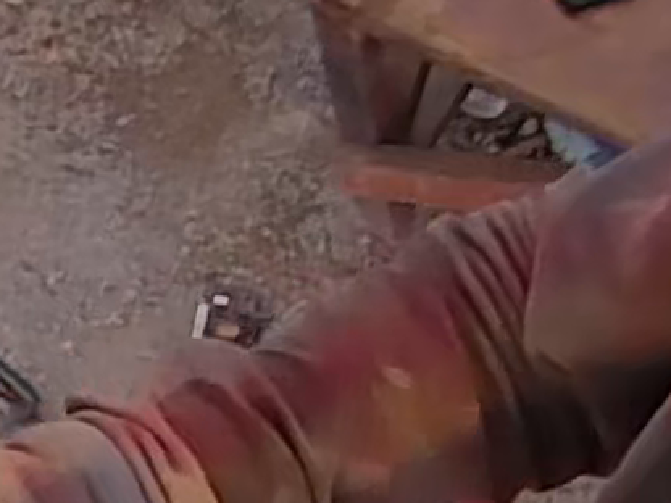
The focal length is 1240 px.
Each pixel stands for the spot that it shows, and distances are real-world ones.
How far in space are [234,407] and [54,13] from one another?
1393 mm

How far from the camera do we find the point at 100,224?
5.124 feet

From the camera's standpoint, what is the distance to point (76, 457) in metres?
0.34

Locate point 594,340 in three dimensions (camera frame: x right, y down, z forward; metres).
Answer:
(0.079, 0.027, 0.376)

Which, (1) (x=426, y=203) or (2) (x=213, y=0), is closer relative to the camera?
(1) (x=426, y=203)

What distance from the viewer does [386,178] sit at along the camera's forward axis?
1.27 meters

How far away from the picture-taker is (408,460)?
0.40 metres

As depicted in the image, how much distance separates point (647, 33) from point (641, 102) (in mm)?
62

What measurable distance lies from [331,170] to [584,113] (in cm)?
54.0

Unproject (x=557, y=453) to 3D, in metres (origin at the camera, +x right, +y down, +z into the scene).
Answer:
(0.078, 0.071, 0.436)

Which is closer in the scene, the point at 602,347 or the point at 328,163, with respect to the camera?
the point at 602,347

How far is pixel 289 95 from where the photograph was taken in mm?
1582

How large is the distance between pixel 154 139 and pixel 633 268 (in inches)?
49.65

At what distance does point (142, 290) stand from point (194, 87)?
277 millimetres

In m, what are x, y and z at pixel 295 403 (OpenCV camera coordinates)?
(-0.012, 0.047, 0.379)

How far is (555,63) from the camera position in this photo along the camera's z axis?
3.402 ft

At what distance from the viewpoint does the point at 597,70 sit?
102.8 cm

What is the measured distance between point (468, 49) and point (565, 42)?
82 mm

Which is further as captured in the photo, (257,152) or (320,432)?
(257,152)

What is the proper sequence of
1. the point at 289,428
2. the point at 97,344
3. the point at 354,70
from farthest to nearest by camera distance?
the point at 97,344 → the point at 354,70 → the point at 289,428

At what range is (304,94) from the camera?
158.2 centimetres

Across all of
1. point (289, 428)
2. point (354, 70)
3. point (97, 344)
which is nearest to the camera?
point (289, 428)

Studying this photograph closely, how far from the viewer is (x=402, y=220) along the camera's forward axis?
1.28 meters
